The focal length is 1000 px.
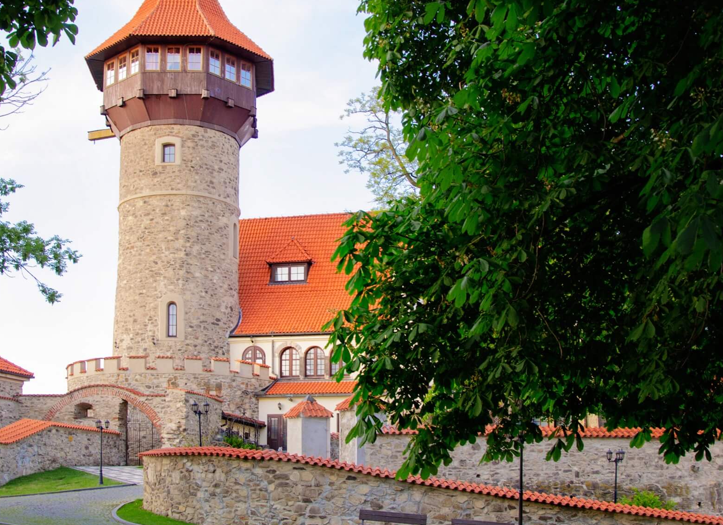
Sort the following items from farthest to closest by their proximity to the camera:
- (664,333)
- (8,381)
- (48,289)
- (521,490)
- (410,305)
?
(8,381) → (48,289) → (521,490) → (410,305) → (664,333)

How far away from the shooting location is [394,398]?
8.60 m

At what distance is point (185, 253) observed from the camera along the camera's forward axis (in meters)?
38.4

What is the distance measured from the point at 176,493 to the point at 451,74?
40.4ft

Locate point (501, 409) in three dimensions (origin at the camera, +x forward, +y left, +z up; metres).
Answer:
(8.32, -1.17, -1.22)

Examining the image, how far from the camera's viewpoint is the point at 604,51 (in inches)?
316

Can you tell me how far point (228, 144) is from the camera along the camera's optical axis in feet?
132

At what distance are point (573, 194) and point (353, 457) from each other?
668 inches

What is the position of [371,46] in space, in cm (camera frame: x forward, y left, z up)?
(1035, -10, 225)

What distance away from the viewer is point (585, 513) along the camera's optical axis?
1763cm

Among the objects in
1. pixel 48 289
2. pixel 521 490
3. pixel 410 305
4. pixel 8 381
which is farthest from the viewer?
pixel 8 381

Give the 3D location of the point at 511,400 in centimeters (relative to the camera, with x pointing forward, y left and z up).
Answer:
(887, -133, -122)

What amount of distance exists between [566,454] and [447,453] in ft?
43.5

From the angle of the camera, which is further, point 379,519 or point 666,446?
point 379,519

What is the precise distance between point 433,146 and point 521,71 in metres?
0.99

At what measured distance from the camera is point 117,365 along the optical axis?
35.8 metres

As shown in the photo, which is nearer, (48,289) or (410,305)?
(410,305)

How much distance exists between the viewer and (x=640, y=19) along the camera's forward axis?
24.9 feet

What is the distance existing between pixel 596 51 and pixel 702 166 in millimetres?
1942

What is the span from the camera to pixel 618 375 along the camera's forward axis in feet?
27.5

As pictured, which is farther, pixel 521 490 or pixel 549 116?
pixel 521 490

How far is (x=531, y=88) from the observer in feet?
25.4

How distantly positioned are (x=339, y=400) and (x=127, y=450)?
7638mm
